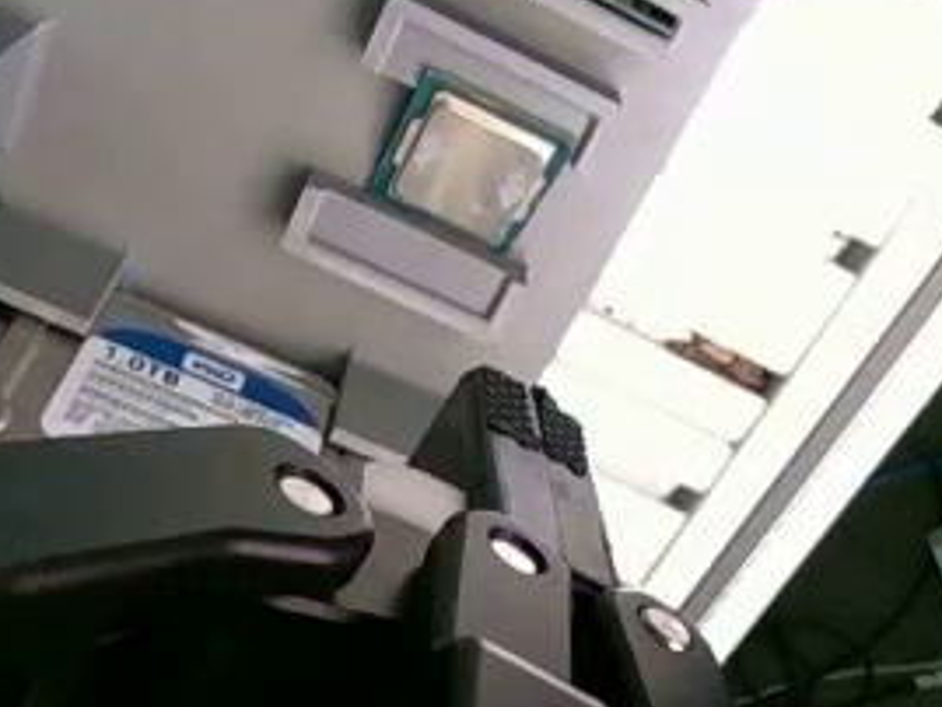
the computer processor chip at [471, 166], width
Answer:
Approximately 3.6 centimeters.
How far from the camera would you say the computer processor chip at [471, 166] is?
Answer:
Approximately 32.0 centimeters.
